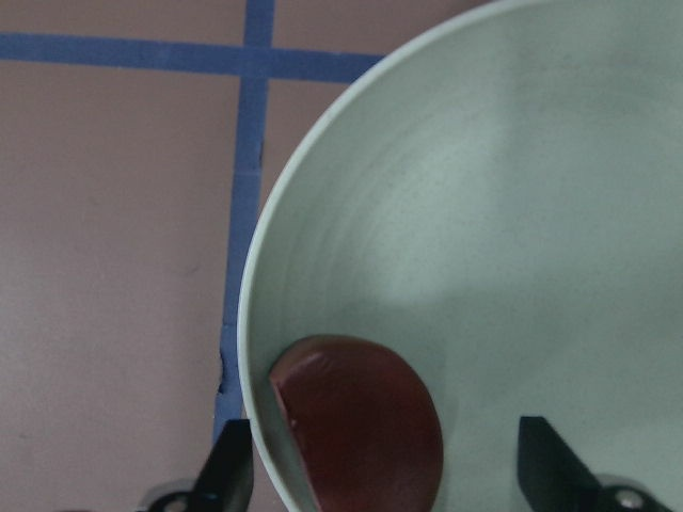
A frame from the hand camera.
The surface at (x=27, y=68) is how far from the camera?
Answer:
0.178 metres
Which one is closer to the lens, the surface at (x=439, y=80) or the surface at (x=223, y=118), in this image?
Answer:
The surface at (x=439, y=80)
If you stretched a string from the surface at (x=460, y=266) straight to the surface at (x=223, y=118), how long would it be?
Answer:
0.095 metres
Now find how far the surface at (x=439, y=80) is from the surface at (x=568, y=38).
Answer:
0.037 metres
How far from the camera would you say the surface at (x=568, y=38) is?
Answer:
0.137 metres
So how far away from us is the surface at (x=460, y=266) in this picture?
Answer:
0.161 metres
